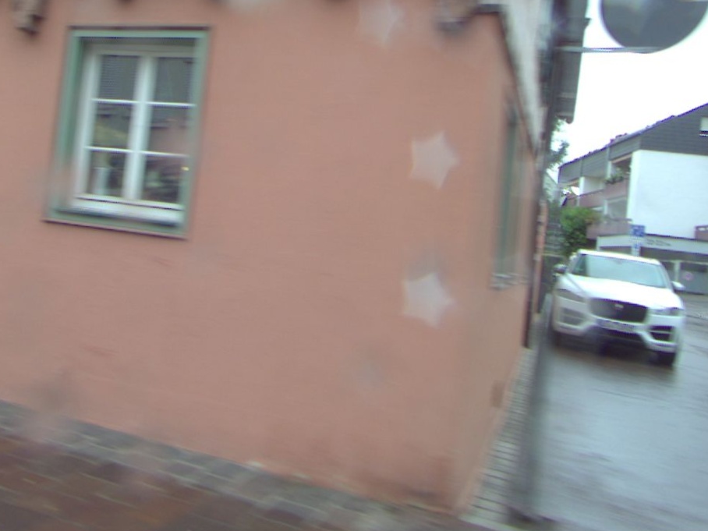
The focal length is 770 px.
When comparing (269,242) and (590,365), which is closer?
(269,242)

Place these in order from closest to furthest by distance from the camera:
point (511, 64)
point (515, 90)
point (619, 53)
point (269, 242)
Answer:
point (619, 53), point (269, 242), point (511, 64), point (515, 90)

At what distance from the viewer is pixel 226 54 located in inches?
187

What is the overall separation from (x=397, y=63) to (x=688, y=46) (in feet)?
4.86

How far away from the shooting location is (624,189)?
174 feet

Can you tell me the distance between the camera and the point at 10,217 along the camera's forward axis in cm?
512

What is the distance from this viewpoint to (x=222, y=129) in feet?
15.5

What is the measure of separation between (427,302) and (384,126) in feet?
3.25

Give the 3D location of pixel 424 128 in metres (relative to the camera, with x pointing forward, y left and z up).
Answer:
(4.45, -0.39, 0.75)

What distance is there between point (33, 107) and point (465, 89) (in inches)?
115

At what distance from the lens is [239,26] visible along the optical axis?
4715mm

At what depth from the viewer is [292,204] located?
4621mm

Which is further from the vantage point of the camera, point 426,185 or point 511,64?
point 511,64

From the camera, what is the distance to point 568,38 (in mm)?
4380

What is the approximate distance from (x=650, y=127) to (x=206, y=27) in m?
50.5

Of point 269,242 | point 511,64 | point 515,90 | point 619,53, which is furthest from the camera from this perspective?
point 515,90

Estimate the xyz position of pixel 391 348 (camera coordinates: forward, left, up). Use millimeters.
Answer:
(4448, -194, -442)

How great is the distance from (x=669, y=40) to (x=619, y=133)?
57723 millimetres

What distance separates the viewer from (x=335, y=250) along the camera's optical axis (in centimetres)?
458

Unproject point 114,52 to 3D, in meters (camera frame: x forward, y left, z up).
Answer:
(5.14, 1.67, 1.43)

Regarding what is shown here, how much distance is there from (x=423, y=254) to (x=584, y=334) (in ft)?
31.1

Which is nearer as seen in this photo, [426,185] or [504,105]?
[426,185]

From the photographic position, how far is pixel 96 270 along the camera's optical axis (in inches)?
195
